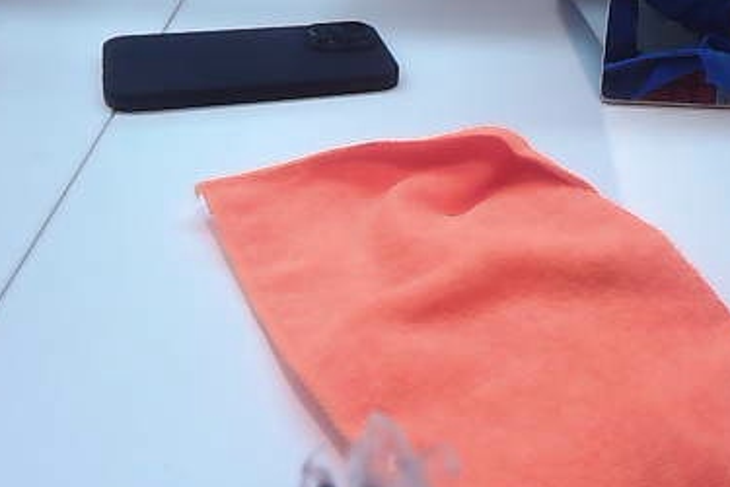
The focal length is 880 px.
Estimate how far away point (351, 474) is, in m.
0.27
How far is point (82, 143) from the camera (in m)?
0.44
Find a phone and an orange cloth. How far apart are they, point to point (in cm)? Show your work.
Phone: at (328, 59), depth: about 51.5 cm
Orange cloth: at (660, 480), depth: about 25.6 cm
Gap in the image plane: about 19.9 cm
Depth gap = 51.5 - 25.6 = 25.9 cm
Distance = sqrt(gap in the image plane^2 + depth gap^2) = sqrt(19.9^2 + 25.9^2) = 32.7 cm
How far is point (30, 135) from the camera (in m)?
0.44
